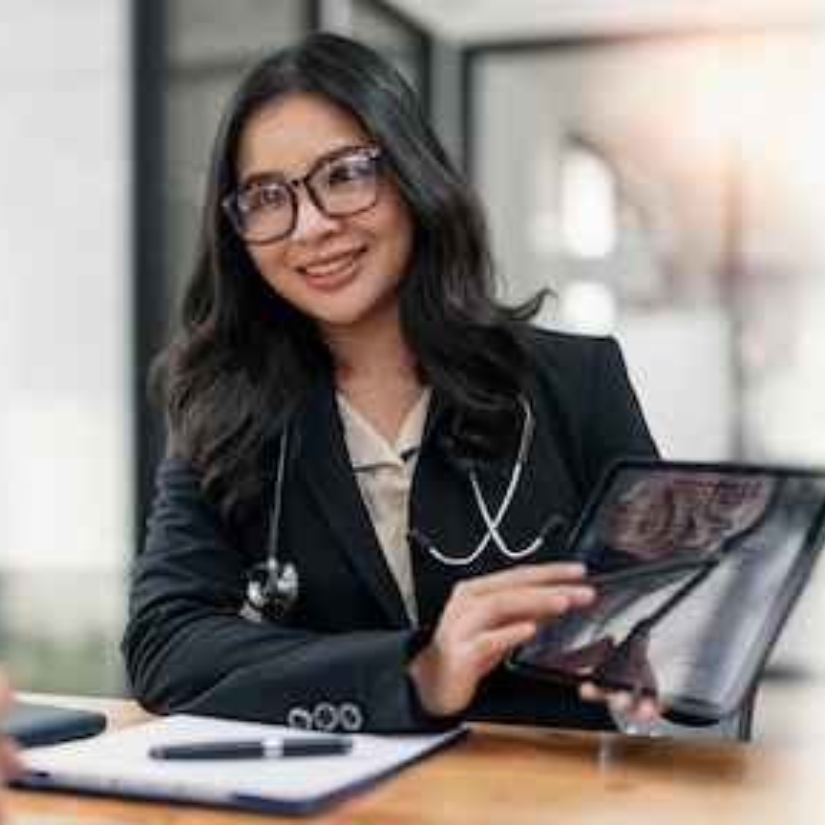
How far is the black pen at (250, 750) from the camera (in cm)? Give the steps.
Opposite edges: (148, 753), (352, 745)
True size parallel to the image plane ≈ 16.6 cm
Size in the image = sqrt((352 - 148)^2 + (753 - 745)^2) = 204 px
Focal length ≈ 1480 px
Distance = focal length * true size / size in the image = 1480 * 16.6 / 204 = 120.4 cm
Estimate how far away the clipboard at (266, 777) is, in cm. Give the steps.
Opposite edges: (9, 783), (464, 731)
True size parallel to the image plane ≈ 36.2 cm
Size in the image = sqrt((464 - 9)^2 + (783 - 731)^2) = 458 px
Distance = focal length * true size / size in the image = 1480 * 36.2 / 458 = 117.0 cm
